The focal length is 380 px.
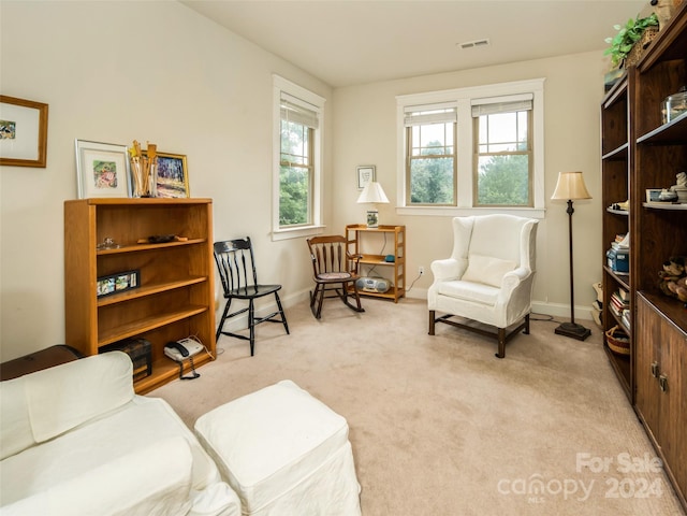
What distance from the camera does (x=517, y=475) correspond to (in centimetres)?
165

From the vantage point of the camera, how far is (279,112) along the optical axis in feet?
13.0

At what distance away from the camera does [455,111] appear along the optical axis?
4305 millimetres

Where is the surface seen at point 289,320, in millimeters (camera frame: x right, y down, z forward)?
(-553, 641, 3832)

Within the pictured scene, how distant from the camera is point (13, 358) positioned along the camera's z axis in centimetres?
201

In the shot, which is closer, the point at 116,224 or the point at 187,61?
the point at 116,224

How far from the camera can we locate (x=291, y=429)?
1.33 metres

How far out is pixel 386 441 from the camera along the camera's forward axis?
189 centimetres

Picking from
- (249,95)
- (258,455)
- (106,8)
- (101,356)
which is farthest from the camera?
(249,95)

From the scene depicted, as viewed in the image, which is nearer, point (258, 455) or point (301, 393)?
point (258, 455)

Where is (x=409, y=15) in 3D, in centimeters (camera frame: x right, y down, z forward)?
(54, -196, 304)

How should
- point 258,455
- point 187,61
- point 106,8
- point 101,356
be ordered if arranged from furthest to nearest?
point 187,61, point 106,8, point 101,356, point 258,455

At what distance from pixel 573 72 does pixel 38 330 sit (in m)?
4.90

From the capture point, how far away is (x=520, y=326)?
3311 mm

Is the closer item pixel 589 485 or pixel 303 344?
pixel 589 485

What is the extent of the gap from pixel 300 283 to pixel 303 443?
10.8 feet

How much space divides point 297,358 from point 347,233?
2.11 metres

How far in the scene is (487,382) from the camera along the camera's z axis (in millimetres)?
2502

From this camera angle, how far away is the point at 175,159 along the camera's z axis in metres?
2.81

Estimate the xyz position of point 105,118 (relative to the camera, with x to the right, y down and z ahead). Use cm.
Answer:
(-152, -89, 239)

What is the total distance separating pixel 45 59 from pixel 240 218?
69.7 inches

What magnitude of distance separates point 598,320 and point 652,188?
6.60 feet

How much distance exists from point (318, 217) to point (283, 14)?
232 cm
